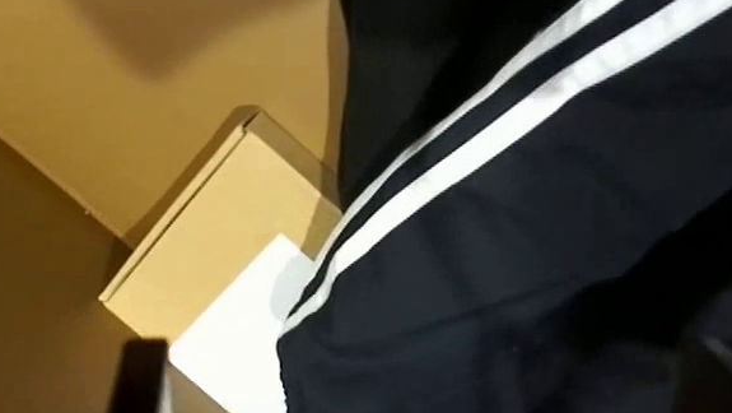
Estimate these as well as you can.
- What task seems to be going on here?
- Possibly handling a dark garment
- Depth-wise, how much farther is the flat tan carton at (210, 236) than the spot at pixel (625, 43)? Round it. Use a full sentence.
- Seen from the camera, the flat tan carton at (210, 236) lies further off than the spot at pixel (625, 43) by about 20 cm.
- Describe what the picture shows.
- Dark fabric with two white stripes fills the right side, next to a closed tan cardboard box and a white flat item on a brownish surface.
- Range to the spot at pixel (57, 80)? Round it. Use a full sentence.
- In this image, the depth of the spot at pixel (57, 80) is roughly 55 cm.
- Please estimate how far the flat tan carton at (210, 236) lies from the spot at pixel (22, 302). Round it. Use a full sentence.
- The spot at pixel (22, 302) lies at a distance from the flat tan carton at (210, 236) of about 11 cm.
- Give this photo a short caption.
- Striped dark fabric beside a cardboard box
- What depth would a depth sensor at the camera report for the spot at pixel (22, 302)? Round it. Use a full sentence.
- The scene depth at the spot at pixel (22, 302) is 50 cm.
